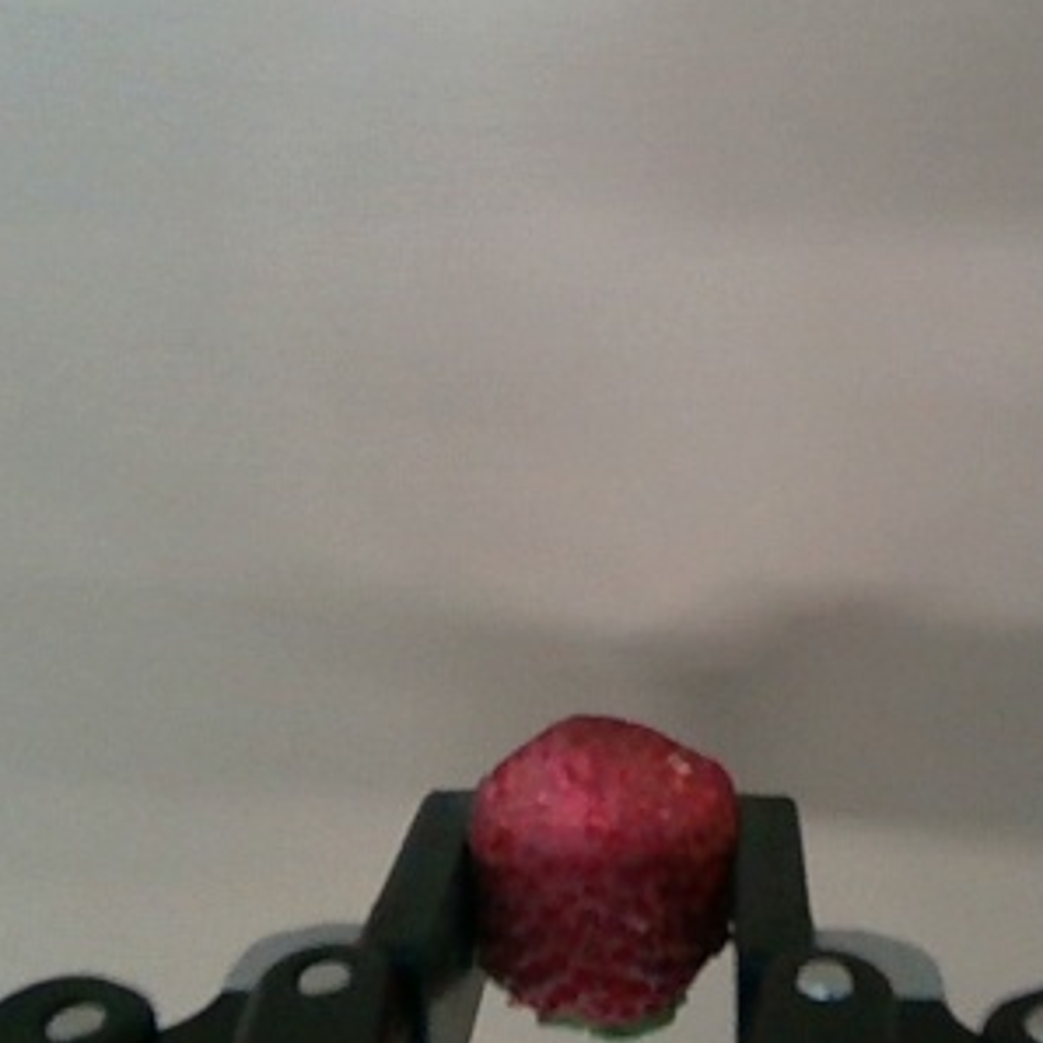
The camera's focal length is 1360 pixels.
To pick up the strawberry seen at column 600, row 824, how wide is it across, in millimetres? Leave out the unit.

25

